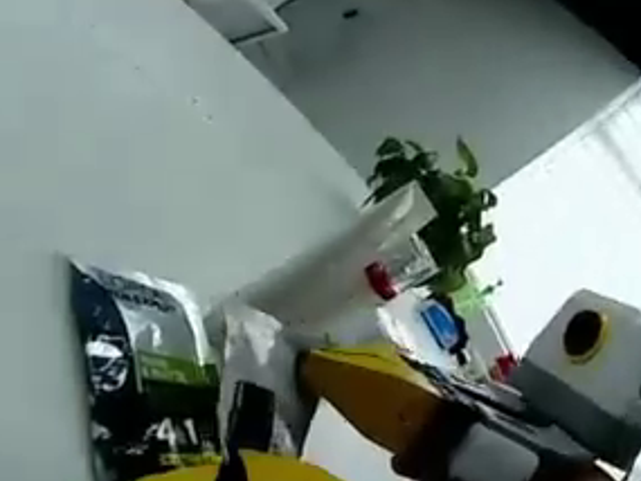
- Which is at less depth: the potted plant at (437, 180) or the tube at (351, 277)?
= tube
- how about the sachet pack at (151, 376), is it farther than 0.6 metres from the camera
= No.
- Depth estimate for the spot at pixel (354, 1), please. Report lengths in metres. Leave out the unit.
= 3.40
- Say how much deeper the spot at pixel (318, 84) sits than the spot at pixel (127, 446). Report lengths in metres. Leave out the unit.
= 3.09
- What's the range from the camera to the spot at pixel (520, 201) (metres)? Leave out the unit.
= 2.55
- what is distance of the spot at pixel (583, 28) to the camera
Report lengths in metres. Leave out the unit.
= 2.57
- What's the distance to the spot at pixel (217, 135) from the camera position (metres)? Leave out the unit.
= 0.64
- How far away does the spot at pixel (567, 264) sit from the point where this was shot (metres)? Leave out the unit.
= 2.32
